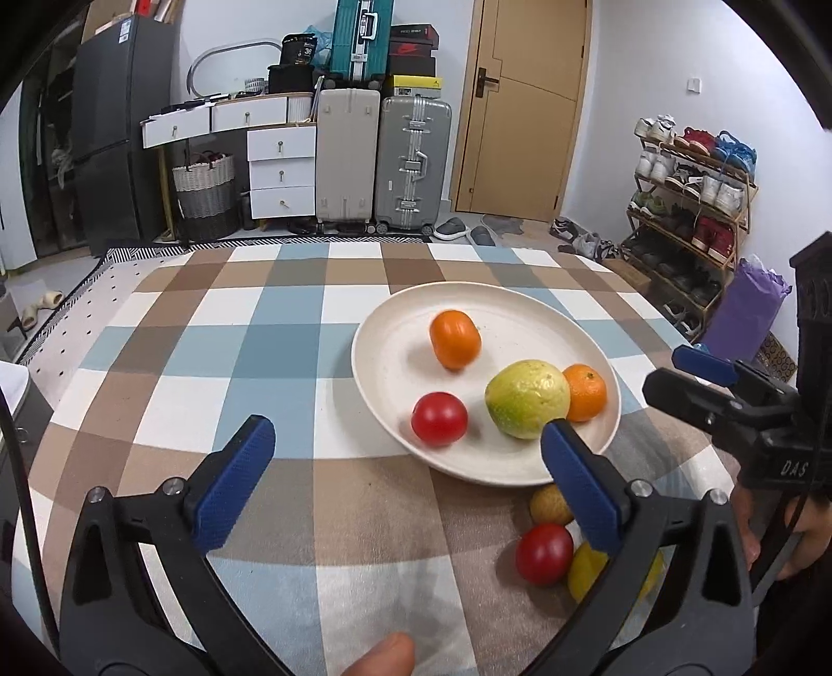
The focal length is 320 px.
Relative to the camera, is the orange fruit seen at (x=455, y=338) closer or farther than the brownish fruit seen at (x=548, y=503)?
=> Farther.
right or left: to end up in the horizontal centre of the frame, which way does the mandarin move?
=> Left.
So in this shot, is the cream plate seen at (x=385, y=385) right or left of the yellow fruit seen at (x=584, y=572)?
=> Left.
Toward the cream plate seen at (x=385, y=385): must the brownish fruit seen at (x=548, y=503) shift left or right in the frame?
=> Left.
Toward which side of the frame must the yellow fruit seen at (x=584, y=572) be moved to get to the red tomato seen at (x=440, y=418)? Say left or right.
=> Left.
